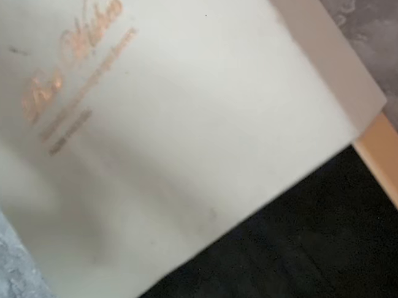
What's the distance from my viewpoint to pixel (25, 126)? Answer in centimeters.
It's 11.1 cm away.
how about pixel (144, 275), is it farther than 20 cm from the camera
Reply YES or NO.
NO
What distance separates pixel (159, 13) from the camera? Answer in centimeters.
8.3 cm.
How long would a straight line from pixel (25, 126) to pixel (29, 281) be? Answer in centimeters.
About 10.1 cm.
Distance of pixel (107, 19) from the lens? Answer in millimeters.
Maybe 90 mm.
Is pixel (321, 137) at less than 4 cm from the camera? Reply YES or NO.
NO
